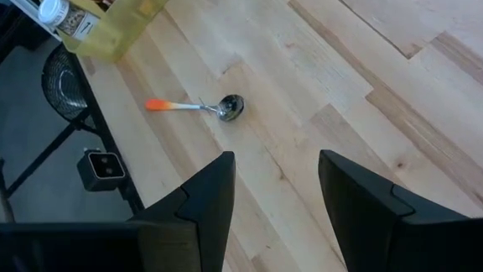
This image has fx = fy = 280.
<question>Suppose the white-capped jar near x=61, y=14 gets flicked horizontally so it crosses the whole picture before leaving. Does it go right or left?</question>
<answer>Right</answer>
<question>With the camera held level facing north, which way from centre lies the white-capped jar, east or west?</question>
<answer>West</answer>
